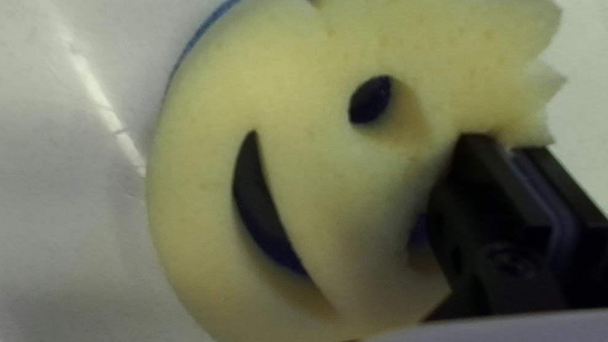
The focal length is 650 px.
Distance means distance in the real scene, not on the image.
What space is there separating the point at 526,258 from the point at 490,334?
42mm

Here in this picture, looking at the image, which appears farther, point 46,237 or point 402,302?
point 46,237

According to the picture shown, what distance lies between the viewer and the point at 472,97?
152mm

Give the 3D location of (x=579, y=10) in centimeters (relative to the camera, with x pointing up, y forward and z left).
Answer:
(4.2, 18.2, -7.2)

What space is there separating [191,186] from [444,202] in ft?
0.19

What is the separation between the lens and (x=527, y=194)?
0.428ft

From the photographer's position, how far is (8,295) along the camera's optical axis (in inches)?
7.48

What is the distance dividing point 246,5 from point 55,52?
56mm

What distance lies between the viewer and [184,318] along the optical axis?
20.2 centimetres

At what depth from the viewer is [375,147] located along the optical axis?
0.503ft

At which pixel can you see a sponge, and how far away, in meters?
(198, 198), 0.154 meters

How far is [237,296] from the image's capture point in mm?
161

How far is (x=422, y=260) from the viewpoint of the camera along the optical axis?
16.3 centimetres

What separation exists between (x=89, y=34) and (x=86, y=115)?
0.02 meters

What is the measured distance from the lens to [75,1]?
164 millimetres

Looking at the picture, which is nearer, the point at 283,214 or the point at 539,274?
the point at 539,274

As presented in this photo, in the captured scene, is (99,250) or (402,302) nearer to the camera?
(402,302)

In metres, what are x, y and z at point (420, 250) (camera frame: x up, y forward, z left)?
(-0.019, 0.162, -0.028)
